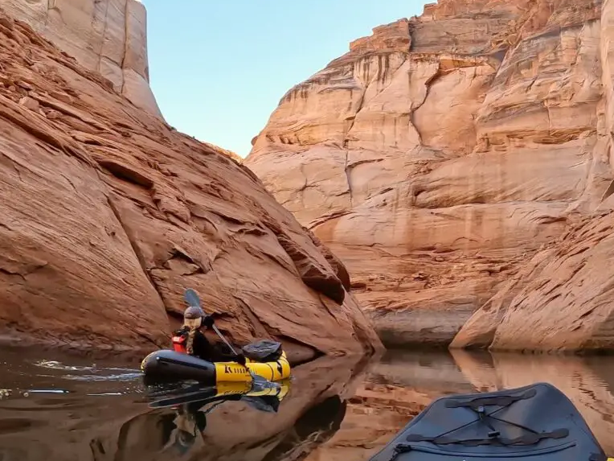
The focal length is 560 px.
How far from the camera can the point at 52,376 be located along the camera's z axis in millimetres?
6064

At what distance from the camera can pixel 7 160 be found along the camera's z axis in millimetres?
8064

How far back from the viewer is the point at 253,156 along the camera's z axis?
3346cm

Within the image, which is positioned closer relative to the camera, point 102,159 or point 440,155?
point 102,159

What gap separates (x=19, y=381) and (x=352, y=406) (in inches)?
128

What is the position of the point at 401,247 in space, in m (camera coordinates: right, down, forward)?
(3.97, 0.71, 23.11)

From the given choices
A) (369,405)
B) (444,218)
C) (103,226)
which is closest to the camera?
(369,405)

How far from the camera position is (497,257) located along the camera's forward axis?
817 inches

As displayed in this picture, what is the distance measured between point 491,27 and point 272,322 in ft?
105

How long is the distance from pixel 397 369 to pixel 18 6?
1662cm

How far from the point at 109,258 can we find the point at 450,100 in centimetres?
2573

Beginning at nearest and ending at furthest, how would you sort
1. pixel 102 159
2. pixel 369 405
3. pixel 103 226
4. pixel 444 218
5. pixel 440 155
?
pixel 369 405 < pixel 103 226 < pixel 102 159 < pixel 444 218 < pixel 440 155

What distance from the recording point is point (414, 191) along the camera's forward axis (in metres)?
24.0

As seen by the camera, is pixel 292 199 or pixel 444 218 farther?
pixel 292 199

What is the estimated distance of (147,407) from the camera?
4947 mm

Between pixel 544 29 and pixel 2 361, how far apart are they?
2823 centimetres

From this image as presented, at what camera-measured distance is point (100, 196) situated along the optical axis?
9.19 m

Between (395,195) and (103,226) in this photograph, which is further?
(395,195)

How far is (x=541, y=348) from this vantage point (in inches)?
533

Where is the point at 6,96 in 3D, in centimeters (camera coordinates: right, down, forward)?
(-522, -234, 1017)

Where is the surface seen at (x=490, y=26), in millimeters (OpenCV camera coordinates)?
(12099, -13390, 36078)

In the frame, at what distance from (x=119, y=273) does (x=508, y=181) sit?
1835 cm

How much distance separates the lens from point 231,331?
9.78m
